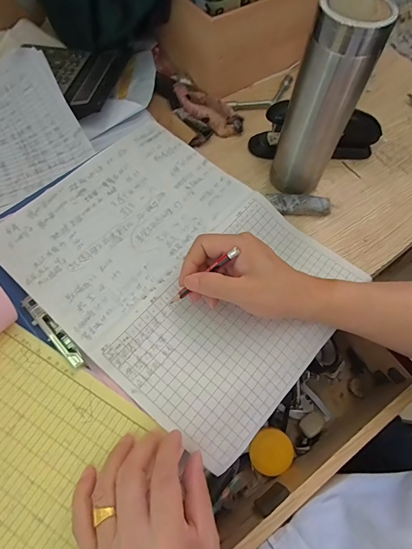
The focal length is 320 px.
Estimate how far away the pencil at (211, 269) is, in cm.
30.3
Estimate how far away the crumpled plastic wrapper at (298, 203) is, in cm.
39.9
